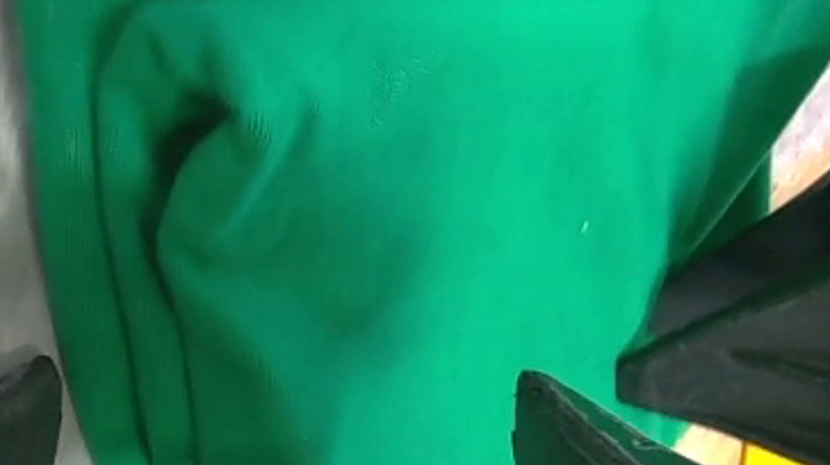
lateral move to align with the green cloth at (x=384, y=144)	1.7 centimeters right
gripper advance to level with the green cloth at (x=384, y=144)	3.2 centimeters
